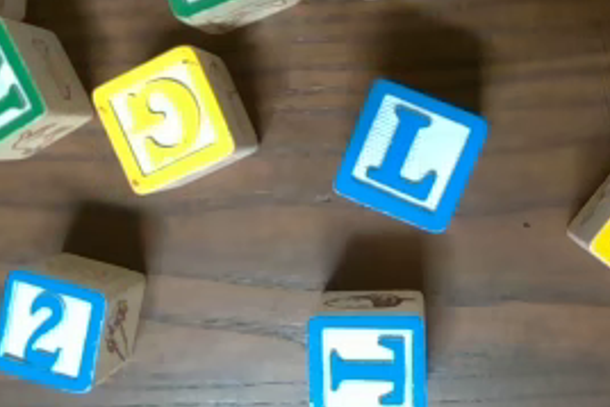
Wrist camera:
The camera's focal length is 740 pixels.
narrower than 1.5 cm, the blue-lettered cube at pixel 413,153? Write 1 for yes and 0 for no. 0
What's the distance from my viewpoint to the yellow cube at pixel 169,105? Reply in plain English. The camera is 18.8 cm from the yellow cube at pixel 169,105.
